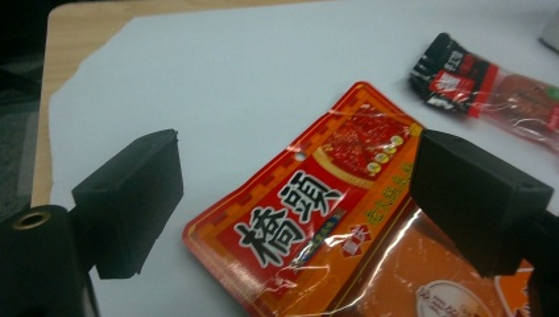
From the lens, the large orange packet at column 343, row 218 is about 16 cm away.
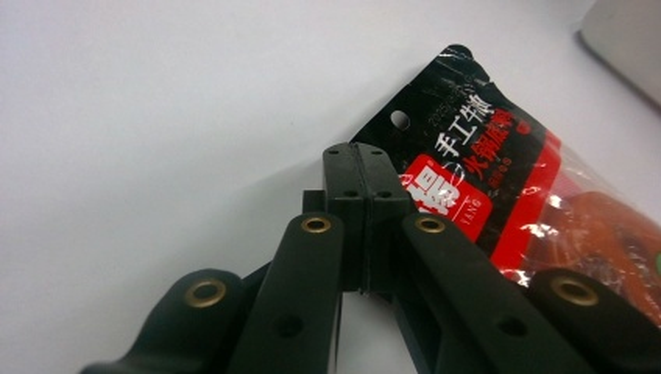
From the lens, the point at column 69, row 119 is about 11 cm away.
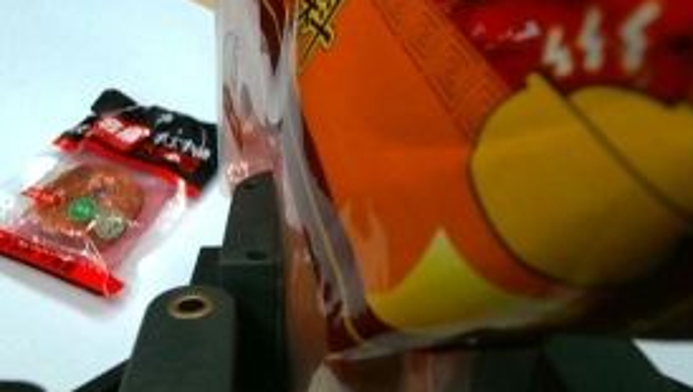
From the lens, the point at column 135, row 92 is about 42 cm away.
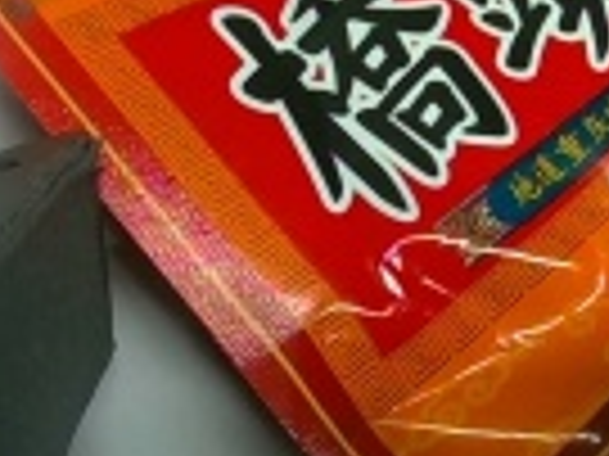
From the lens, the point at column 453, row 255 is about 11 cm away.
